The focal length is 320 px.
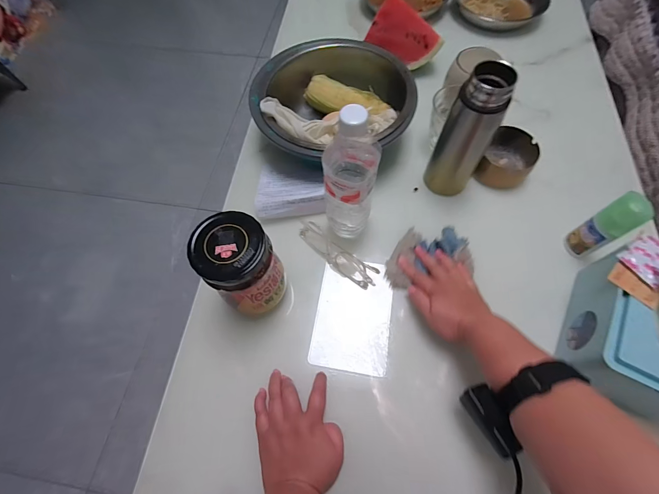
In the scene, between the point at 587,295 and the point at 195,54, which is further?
the point at 195,54

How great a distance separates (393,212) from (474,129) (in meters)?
0.170

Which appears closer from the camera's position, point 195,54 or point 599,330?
point 599,330

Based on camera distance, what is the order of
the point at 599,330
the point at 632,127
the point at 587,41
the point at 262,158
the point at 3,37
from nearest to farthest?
the point at 599,330, the point at 262,158, the point at 587,41, the point at 632,127, the point at 3,37

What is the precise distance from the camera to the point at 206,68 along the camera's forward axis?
1586mm

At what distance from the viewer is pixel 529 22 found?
711 millimetres

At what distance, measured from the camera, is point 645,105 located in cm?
94.4

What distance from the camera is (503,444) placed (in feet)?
1.049

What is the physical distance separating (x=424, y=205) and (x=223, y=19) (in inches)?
70.06

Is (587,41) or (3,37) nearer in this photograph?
(587,41)

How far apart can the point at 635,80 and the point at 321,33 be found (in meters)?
0.993

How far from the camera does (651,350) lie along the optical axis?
34.0cm

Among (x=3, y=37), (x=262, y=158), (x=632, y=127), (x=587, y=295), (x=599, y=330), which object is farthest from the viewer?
(x=3, y=37)

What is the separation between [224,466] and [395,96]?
23.66 inches

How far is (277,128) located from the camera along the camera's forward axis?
0.494m

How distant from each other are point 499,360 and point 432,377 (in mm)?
119

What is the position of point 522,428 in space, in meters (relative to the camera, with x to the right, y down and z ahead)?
(0.177, 0.166, 0.291)

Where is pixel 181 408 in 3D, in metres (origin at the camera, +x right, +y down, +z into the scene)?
(-0.189, 0.207, 0.406)

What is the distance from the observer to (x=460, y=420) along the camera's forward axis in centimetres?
39.8

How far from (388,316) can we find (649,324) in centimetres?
29.0

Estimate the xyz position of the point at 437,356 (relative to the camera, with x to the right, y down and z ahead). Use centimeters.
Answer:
(14.7, 14.8, 43.1)

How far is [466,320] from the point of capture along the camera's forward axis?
0.382m

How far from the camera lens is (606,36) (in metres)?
1.158
